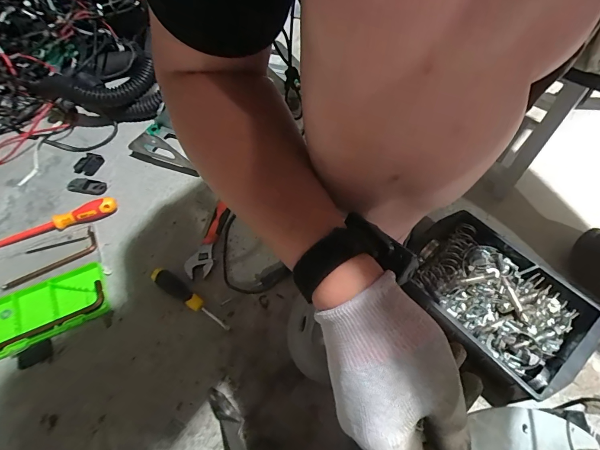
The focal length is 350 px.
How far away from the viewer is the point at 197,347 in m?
0.53

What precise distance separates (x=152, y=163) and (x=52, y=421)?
0.49 m

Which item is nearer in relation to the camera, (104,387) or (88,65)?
(104,387)

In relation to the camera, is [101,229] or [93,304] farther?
[101,229]

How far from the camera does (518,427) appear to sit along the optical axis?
0.30 m

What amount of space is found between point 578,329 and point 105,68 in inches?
43.18

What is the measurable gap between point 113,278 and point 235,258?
0.663 ft

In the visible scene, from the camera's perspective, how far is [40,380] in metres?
0.51

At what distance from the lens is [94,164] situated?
28.91 inches

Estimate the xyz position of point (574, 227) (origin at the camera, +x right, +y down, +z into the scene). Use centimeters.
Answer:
(51.3, 0.5, 64.9)

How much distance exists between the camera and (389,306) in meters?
0.21

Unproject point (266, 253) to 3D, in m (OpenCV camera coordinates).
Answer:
(-0.060, 0.052, 0.620)

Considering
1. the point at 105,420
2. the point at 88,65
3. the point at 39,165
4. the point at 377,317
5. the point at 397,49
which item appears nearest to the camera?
the point at 397,49

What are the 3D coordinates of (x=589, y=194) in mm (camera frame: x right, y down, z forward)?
(543, -58, 649)

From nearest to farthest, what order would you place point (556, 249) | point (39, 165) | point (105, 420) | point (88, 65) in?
point (105, 420) < point (556, 249) < point (39, 165) < point (88, 65)

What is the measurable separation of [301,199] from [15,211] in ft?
2.26

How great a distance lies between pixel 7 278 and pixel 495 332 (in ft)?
2.56

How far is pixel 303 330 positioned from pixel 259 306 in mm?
107

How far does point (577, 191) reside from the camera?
0.66 metres

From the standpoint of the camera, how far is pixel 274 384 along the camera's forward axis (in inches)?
19.86

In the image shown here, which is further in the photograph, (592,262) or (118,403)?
(592,262)

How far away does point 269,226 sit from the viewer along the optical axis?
0.24 m

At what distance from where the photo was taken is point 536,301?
1.671ft
